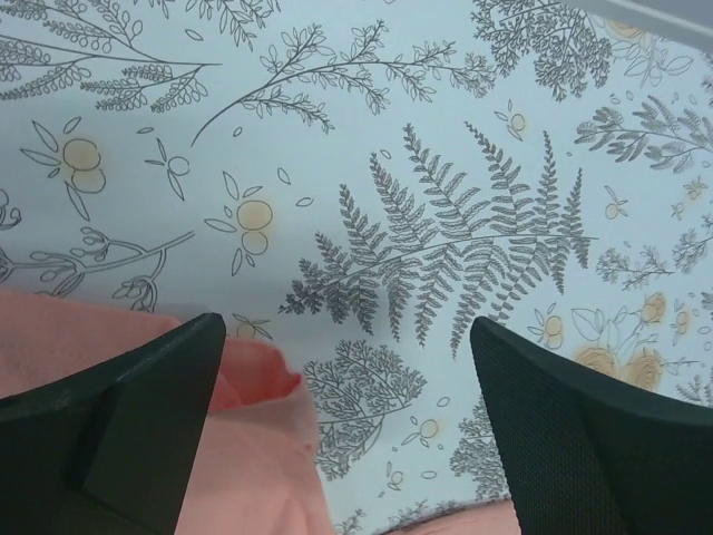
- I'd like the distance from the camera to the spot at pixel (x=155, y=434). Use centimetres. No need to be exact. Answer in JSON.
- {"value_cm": 10}
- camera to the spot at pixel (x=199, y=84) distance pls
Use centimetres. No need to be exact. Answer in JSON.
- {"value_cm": 15}
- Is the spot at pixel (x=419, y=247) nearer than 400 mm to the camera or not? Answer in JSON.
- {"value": true}
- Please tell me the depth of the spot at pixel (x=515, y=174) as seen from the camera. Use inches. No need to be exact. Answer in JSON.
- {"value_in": 8}
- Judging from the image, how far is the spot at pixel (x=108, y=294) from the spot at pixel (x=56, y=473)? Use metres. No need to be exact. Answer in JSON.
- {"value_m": 0.09}
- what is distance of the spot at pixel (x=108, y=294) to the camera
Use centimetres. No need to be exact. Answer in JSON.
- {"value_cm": 15}
